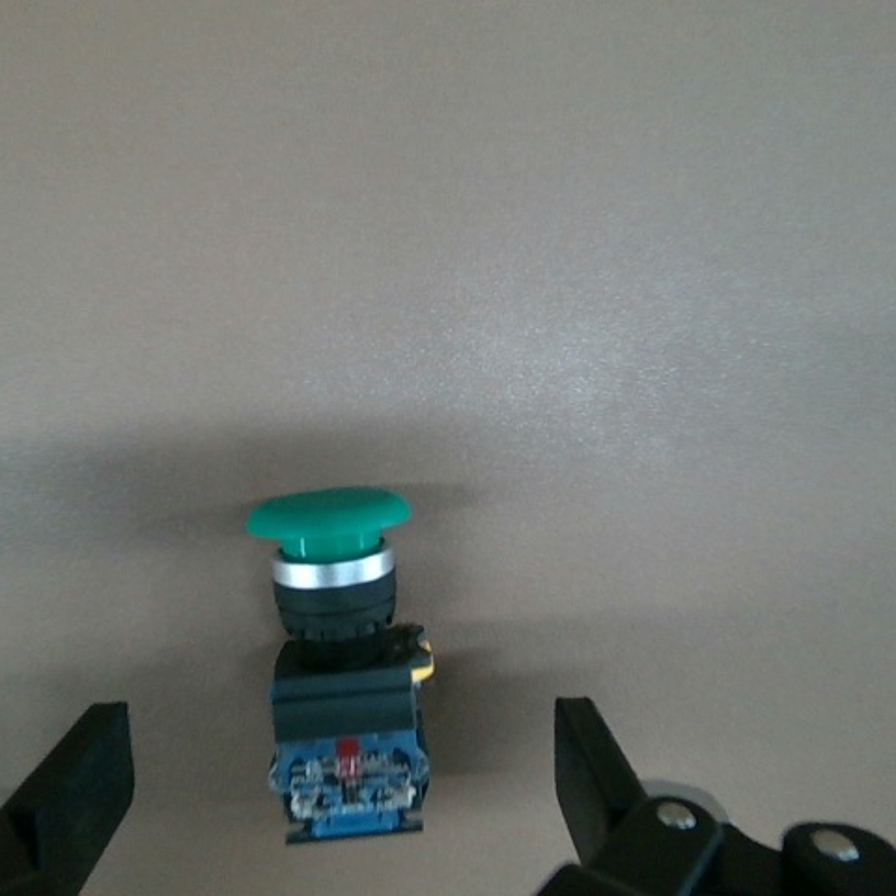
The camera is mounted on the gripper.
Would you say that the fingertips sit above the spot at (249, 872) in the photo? Yes.
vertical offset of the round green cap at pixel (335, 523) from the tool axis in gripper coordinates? It's 4 cm up in the gripper's frame.
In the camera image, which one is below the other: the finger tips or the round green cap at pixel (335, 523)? The finger tips appear below the round green cap at pixel (335, 523) in the camera image.
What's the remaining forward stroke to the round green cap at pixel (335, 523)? That'd be 1 cm.
